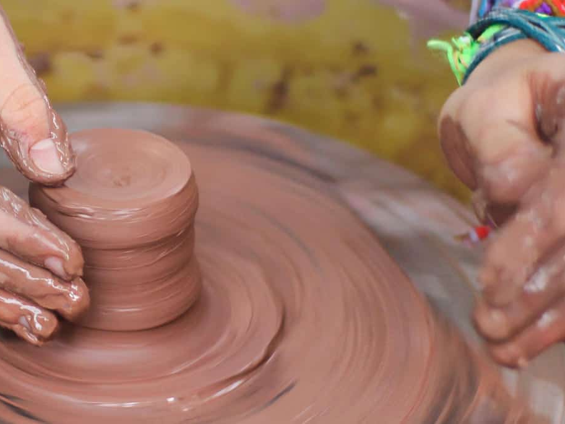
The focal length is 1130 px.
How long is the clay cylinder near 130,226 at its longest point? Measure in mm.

85 mm

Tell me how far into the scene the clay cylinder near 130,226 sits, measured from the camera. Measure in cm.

45.5 cm

